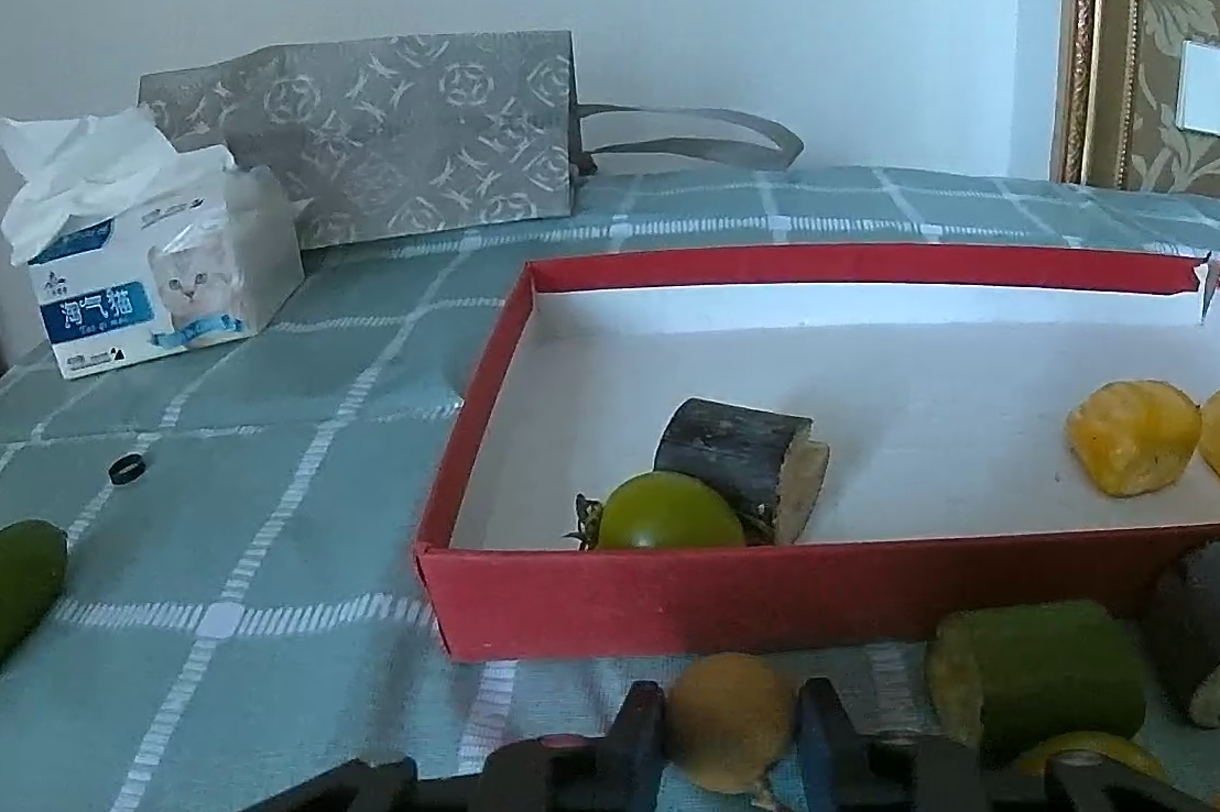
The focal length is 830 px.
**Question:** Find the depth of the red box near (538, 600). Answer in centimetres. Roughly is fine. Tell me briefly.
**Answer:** The range from the camera to the red box near (538, 600) is 18 centimetres.

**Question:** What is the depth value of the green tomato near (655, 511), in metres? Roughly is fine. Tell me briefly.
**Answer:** The range from the camera to the green tomato near (655, 511) is 0.18 metres.

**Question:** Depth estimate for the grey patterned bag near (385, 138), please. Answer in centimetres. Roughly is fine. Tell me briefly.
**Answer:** The distance from the camera to the grey patterned bag near (385, 138) is 43 centimetres.

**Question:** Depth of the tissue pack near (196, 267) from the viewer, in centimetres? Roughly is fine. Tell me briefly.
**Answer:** The estimated depth of the tissue pack near (196, 267) from the camera is 33 centimetres.

